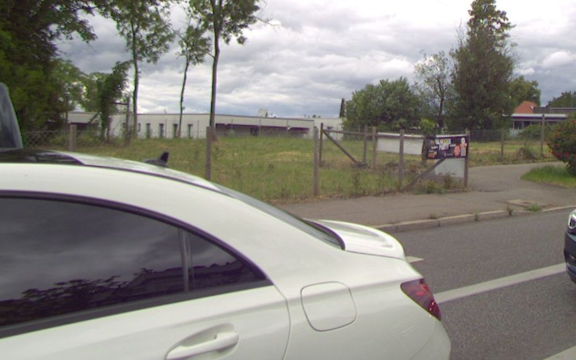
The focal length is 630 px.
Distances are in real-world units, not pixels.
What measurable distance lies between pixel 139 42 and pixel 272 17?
10098 mm

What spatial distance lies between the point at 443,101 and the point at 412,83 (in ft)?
12.2

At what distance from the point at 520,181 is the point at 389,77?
40.1 metres

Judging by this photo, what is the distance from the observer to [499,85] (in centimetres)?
5788

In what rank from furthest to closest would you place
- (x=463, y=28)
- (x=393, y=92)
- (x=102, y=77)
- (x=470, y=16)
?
(x=470, y=16)
(x=463, y=28)
(x=393, y=92)
(x=102, y=77)

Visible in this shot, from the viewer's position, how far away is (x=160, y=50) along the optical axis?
39.5 m

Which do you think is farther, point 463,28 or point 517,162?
point 463,28

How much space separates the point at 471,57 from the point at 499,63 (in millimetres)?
3072

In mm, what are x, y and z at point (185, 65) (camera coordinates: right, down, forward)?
(-6497, -7088, 40875)

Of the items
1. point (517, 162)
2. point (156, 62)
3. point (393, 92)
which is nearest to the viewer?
point (517, 162)

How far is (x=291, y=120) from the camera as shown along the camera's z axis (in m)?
66.0

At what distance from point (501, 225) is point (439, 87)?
5029 centimetres

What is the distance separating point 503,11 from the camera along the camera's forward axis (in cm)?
6131

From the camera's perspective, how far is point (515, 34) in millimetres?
62891

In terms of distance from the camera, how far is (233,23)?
31583 millimetres

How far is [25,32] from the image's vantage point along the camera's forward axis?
82.3ft

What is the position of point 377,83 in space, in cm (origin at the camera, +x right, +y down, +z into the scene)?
(825, -849, 5672)

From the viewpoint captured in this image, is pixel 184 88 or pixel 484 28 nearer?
pixel 184 88

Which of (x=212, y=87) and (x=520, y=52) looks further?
(x=520, y=52)

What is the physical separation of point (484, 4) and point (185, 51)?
36143 mm

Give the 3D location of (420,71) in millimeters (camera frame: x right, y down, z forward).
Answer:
(12814, -10021, 59568)

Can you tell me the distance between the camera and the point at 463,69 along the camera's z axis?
59349mm

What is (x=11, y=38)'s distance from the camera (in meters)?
24.4
